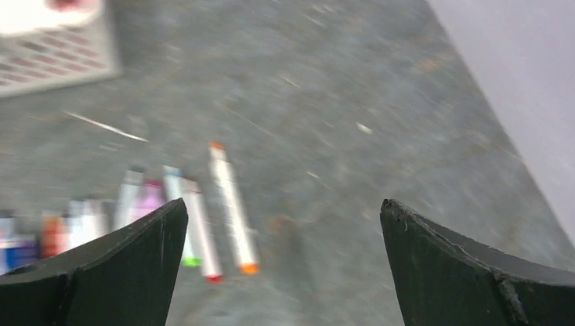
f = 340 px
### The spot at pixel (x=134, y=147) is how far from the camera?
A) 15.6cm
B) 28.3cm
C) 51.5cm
B) 28.3cm

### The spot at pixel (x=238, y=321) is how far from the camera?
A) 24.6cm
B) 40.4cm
A) 24.6cm

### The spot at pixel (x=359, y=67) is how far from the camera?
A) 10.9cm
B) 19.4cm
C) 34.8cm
C) 34.8cm

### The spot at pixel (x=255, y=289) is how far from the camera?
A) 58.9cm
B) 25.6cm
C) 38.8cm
B) 25.6cm

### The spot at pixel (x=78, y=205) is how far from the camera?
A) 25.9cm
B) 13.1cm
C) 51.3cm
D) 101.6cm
A) 25.9cm

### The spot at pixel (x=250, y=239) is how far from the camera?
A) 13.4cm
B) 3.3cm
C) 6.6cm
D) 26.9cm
D) 26.9cm

